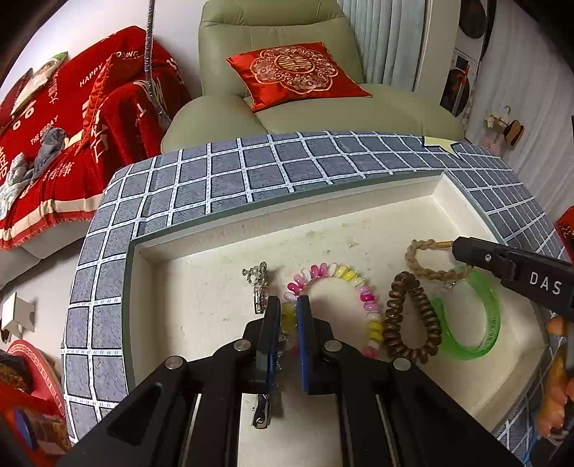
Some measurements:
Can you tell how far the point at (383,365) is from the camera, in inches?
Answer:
2.5
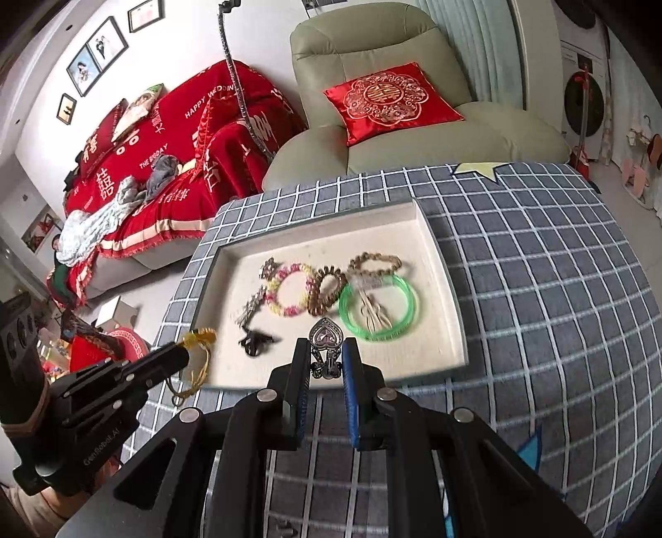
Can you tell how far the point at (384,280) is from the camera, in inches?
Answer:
10.4
